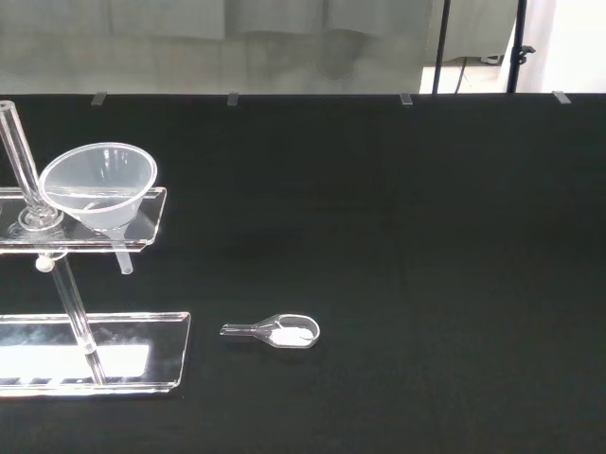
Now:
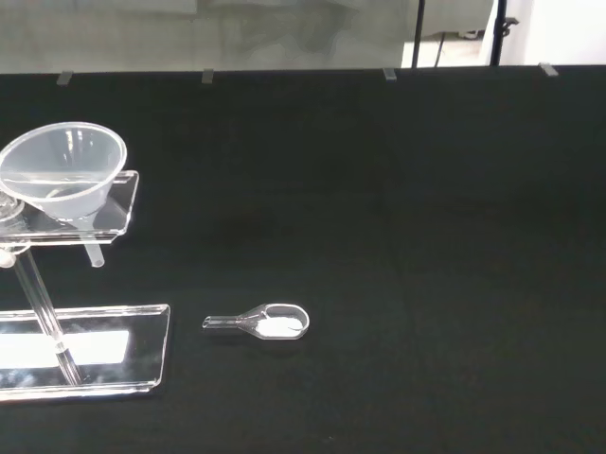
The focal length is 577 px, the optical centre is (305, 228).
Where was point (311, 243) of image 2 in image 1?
[325, 259]
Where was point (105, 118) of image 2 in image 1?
[138, 138]
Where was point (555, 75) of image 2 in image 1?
[567, 103]
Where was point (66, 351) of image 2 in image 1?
[94, 352]
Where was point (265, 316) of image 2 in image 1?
[278, 325]
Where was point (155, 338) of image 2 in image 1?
[176, 343]
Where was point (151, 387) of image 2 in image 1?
[170, 388]
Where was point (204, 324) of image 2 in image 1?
[221, 332]
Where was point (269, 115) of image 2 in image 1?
[289, 137]
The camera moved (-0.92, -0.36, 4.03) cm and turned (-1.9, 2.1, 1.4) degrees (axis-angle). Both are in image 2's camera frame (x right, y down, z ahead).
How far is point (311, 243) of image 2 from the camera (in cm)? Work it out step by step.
Same point in image 1: (325, 259)
Lens distortion: small
Corrected for the turn = (325, 259) rotated by (1.9, -2.1, -1.4) degrees = (304, 240)
Shift in x = 304 − 311 = -7 px, too small to triangulate
Estimated depth ≈ 68.3 cm
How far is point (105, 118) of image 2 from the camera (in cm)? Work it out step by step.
Same point in image 1: (138, 138)
Lens distortion: small
Corrected for the turn = (138, 138) rotated by (1.9, -2.1, -1.4) degrees = (111, 122)
Shift in x = 111 − 105 = 6 px, too small to triangulate
Estimated depth ≈ 87.9 cm
